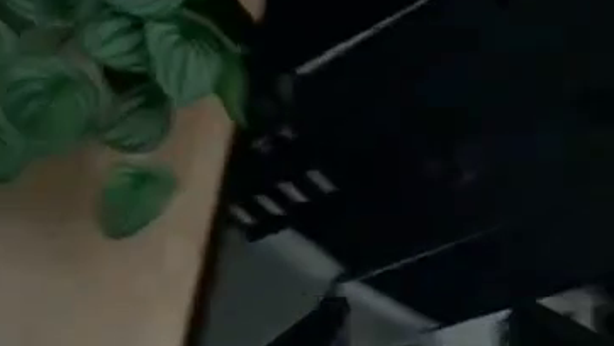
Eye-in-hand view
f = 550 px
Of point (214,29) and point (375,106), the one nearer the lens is point (214,29).
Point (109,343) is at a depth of 37.5 cm.
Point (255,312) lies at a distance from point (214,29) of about 131.0 cm.
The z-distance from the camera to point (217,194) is 53.5 cm.
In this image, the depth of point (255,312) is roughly 159.0 cm.
